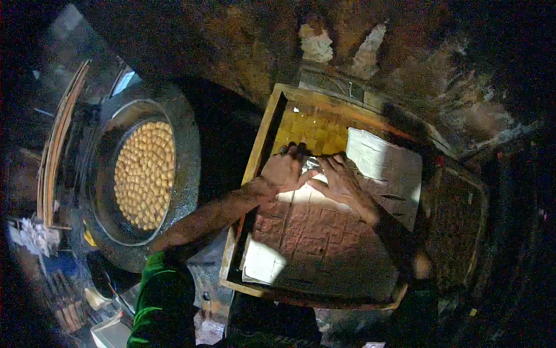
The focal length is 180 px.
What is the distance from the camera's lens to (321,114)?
0.51 m

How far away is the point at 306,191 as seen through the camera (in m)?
0.47

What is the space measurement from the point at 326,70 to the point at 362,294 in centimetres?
93.4

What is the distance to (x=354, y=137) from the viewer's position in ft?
1.59

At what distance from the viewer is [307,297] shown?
1.464 ft

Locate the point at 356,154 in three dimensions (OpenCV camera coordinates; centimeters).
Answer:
(22.3, -6.4, 47.9)

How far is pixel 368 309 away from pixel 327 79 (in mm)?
973

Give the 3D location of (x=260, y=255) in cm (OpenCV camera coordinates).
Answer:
(-4.9, 21.2, 44.7)

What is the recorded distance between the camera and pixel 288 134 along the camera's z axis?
50.1 centimetres

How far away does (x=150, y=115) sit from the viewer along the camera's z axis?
93.2 centimetres

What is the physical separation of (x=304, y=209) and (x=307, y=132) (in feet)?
0.71

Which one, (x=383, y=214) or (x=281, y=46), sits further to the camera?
(x=281, y=46)

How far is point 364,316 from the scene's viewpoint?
1.405 ft

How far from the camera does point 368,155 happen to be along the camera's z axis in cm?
48.4

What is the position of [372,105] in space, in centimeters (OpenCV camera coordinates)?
(45.2, -34.0, 72.8)

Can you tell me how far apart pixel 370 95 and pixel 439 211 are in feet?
1.99

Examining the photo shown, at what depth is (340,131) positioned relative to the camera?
0.51 meters

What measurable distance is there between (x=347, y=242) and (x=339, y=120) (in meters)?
0.36

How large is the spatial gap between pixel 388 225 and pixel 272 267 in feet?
1.21
